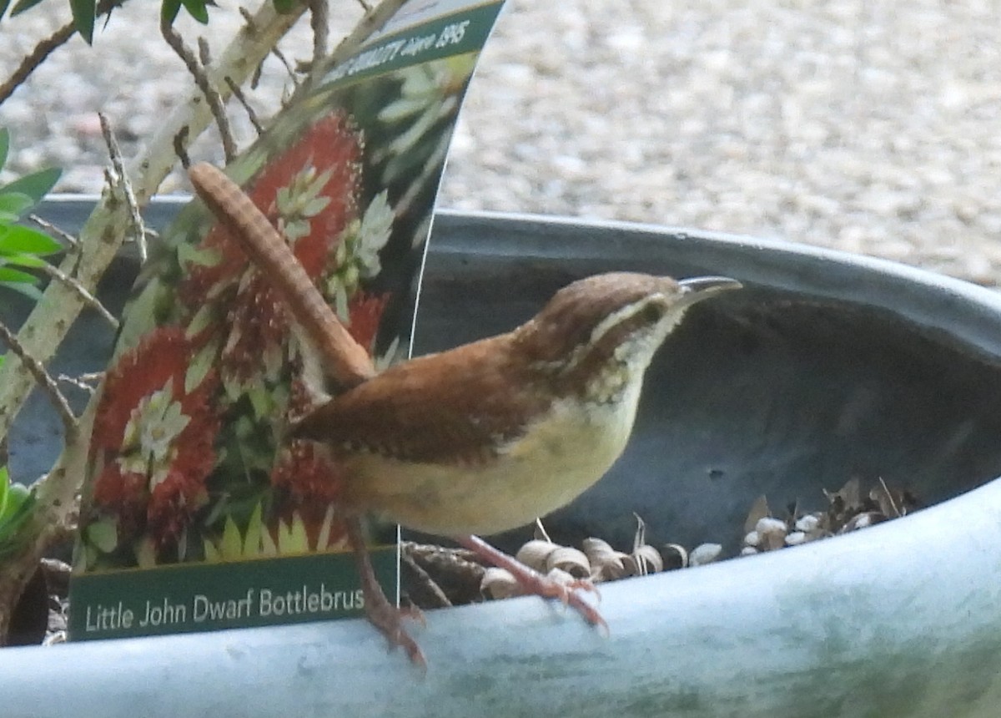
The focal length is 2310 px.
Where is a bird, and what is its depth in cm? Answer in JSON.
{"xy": [472, 407], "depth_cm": 46.5}
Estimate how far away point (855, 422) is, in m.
0.64
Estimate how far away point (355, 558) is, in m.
0.47
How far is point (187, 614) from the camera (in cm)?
48.0
